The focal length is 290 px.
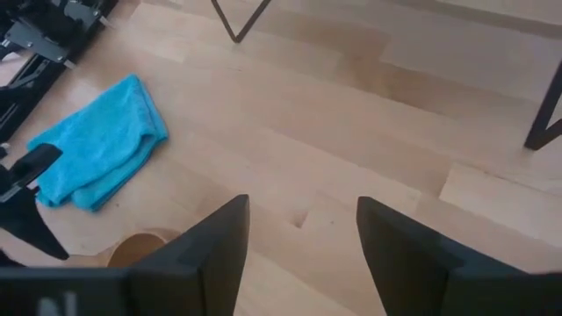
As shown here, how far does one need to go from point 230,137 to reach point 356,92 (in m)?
0.175

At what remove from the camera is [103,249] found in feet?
1.251

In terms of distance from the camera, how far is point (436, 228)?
0.934 feet

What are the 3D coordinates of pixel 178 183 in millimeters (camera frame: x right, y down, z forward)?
(-139, 35, 385)

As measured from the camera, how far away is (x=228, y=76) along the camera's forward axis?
0.427m

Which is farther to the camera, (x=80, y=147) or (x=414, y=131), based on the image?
(x=80, y=147)

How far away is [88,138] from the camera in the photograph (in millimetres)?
452

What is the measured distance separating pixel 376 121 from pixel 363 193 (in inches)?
3.52

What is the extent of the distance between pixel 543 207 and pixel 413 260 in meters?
0.292

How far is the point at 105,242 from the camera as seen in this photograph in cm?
38.4

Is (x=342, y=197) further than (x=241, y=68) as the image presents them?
No

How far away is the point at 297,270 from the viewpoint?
306mm

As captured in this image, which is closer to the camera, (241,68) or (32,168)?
(32,168)

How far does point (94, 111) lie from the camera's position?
0.466 meters

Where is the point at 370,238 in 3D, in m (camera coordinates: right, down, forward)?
(0.030, 0.027, 0.096)

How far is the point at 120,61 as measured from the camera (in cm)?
50.6

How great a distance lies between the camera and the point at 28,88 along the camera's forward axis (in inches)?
20.50

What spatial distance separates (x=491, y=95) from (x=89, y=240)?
1.770ft

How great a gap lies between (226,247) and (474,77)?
0.366 m

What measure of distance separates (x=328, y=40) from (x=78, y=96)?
1.465ft

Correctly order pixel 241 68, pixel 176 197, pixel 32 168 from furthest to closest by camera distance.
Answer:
pixel 241 68 > pixel 176 197 > pixel 32 168

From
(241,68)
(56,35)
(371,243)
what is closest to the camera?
(371,243)

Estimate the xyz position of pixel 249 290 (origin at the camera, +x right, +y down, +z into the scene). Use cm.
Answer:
(-3.5, 14.6, 31.1)
